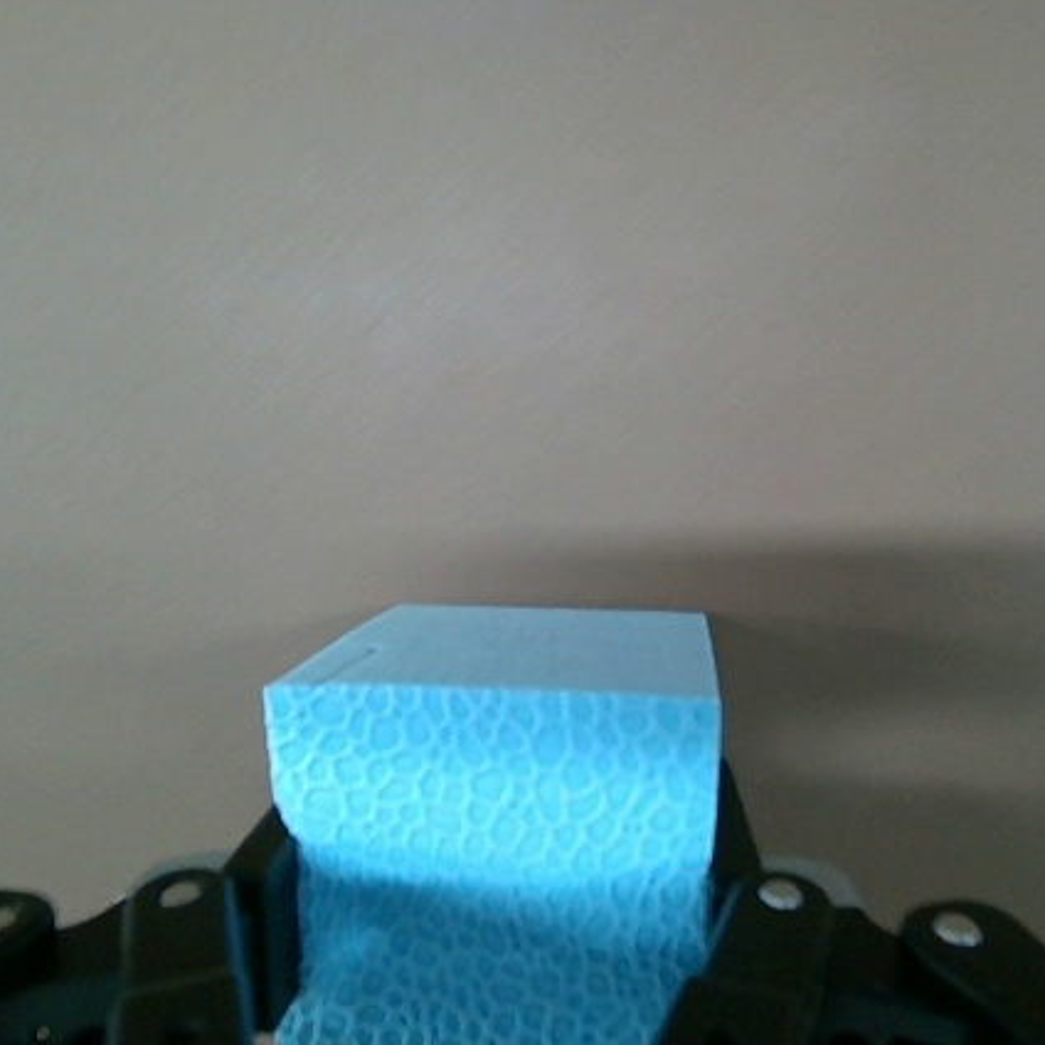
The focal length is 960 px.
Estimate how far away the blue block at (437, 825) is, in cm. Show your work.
True size ~ 5.8 cm
Edge pixels: (287, 825), (713, 825)
Apparent size = 713 - 287 = 426 px
Distance from the camera = focal length * true size / apparent size = 960 * 5.8 / 426 = 13.1 cm
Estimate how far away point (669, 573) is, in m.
0.184
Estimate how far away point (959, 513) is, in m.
0.180
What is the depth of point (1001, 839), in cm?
18.0
